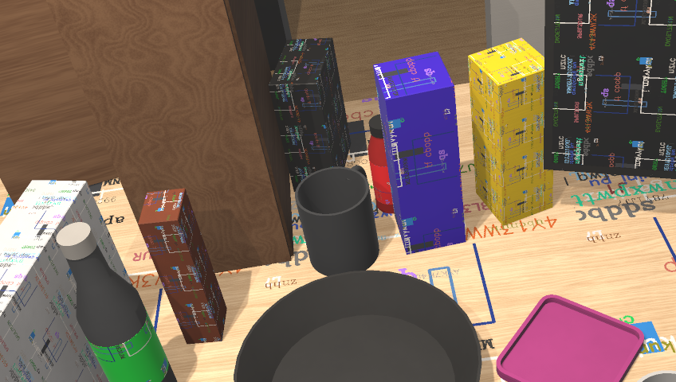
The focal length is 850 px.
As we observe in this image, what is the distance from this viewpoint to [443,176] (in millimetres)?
913

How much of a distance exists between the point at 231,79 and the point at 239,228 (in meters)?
0.197

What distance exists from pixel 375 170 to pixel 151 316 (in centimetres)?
30.8

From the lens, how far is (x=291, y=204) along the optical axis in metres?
1.079

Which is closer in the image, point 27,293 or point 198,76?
point 27,293

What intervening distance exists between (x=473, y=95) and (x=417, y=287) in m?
0.224

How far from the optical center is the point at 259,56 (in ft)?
3.253

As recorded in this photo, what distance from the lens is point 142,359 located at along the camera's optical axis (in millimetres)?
808

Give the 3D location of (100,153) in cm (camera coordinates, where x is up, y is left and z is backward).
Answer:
(5.0, 32.0, -114.4)

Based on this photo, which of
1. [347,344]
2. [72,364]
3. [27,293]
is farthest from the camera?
[347,344]

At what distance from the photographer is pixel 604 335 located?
847 mm

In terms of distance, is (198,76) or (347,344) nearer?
(198,76)

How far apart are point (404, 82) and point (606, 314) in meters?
0.316

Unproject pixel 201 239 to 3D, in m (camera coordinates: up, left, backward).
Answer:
(-0.050, 0.142, -0.881)

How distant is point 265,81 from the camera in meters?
1.017

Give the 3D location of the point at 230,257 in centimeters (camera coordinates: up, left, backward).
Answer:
(-7.8, 12.5, -98.9)

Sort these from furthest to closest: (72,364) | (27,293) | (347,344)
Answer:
1. (347,344)
2. (72,364)
3. (27,293)

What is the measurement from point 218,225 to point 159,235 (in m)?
0.143

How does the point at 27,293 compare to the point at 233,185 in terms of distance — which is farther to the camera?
the point at 233,185

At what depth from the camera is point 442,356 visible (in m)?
0.856

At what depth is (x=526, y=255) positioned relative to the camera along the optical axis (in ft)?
3.117

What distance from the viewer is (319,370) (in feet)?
2.842

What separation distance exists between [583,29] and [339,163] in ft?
1.256
